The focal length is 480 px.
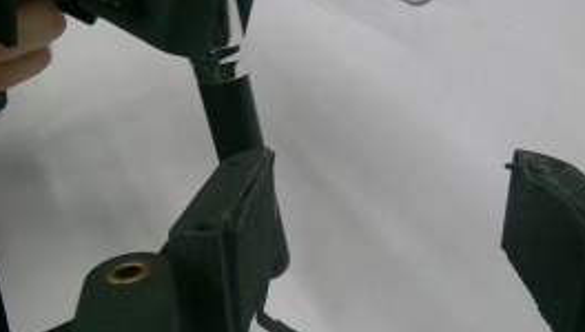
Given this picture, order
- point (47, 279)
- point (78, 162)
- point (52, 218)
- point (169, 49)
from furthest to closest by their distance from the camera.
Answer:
point (78, 162), point (52, 218), point (47, 279), point (169, 49)

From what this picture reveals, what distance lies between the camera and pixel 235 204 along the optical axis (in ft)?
0.27

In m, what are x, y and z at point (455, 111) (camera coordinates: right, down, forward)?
(0.094, -0.031, 0.268)

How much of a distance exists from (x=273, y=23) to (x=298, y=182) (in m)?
0.16

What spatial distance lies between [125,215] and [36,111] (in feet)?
0.46

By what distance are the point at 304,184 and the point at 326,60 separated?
0.350ft

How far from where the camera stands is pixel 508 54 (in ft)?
0.95

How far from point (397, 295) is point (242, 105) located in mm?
111

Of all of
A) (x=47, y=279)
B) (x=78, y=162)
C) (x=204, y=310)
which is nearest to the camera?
(x=204, y=310)

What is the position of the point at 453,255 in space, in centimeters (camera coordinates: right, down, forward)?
(7.3, 4.1, 21.1)

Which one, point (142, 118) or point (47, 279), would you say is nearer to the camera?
point (47, 279)

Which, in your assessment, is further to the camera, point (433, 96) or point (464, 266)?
point (433, 96)

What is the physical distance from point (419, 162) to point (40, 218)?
21.6 cm

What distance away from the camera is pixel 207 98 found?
0.15 m

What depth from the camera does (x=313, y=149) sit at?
27.5cm

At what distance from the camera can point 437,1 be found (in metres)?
0.34

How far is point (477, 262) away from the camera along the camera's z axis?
20.6 cm

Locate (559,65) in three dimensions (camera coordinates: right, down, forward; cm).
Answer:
(16.1, -6.1, 27.3)

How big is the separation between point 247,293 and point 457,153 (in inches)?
7.65

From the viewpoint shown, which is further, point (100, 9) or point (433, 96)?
point (433, 96)

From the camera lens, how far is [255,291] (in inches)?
3.41

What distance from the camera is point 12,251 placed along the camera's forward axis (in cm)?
28.1

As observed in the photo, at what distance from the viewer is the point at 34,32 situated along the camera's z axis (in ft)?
0.67
